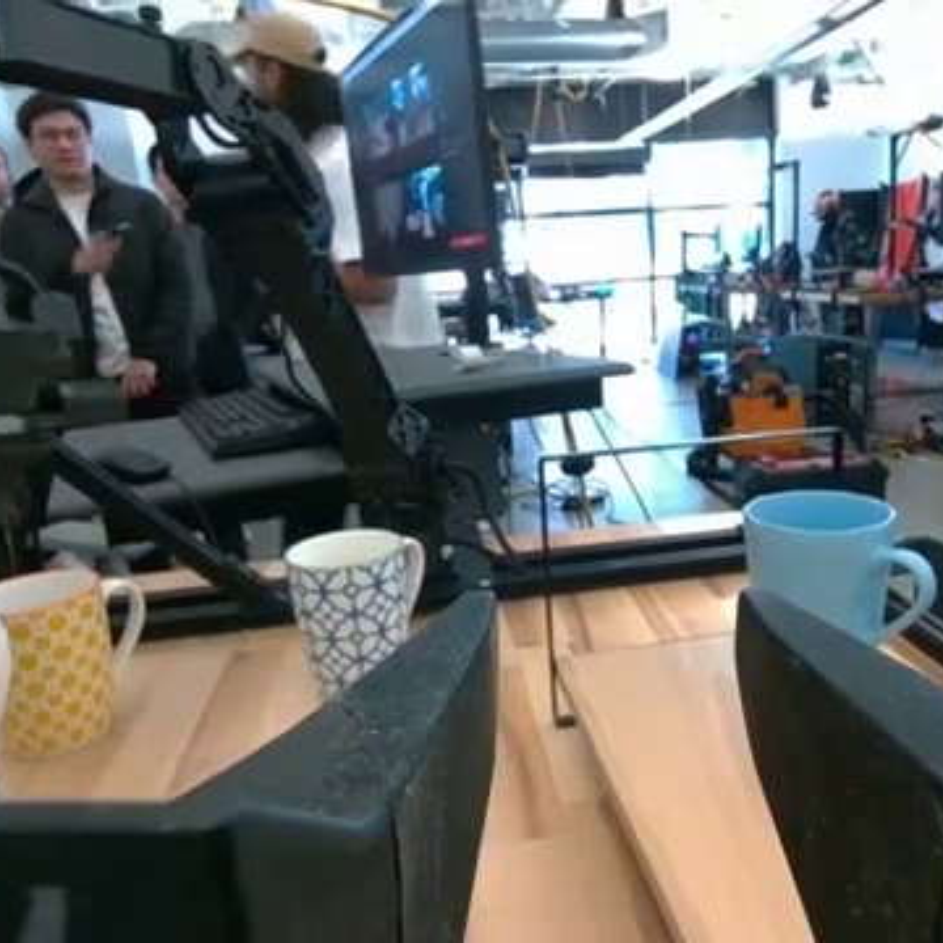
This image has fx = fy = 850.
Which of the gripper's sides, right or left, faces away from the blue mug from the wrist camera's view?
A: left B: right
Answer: A
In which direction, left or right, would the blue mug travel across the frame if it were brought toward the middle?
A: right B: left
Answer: B
